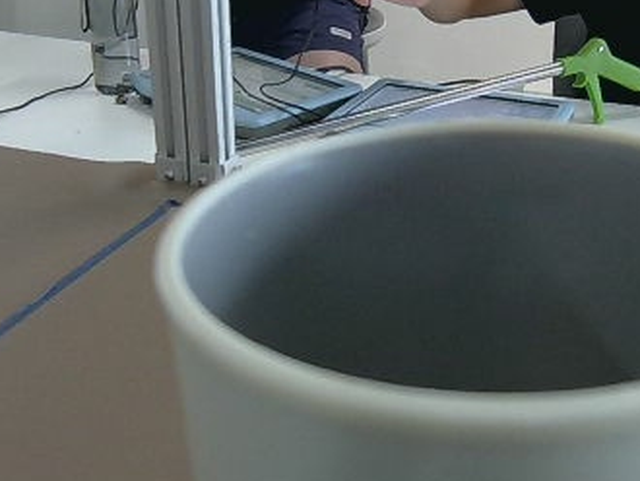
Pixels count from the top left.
### Is the point at column 247, row 439 further away from the camera than the point at column 270, row 245? Answer in JSON.
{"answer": false}

### distance from camera to the point at column 499, row 229, in centimeters? Answer in JSON.
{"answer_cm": 15}

### Which is nearer to the camera, would you say: the point at column 633, row 421 or the point at column 249, row 169? Answer in JSON.
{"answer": "point at column 633, row 421"}

### Give me the range from the camera to the point at column 156, row 427. (in centimeters) Answer in JSON.
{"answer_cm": 51}

### How much distance separates the camera from the point at column 526, row 340, in centimeters? Answer in JSON.
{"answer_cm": 15}

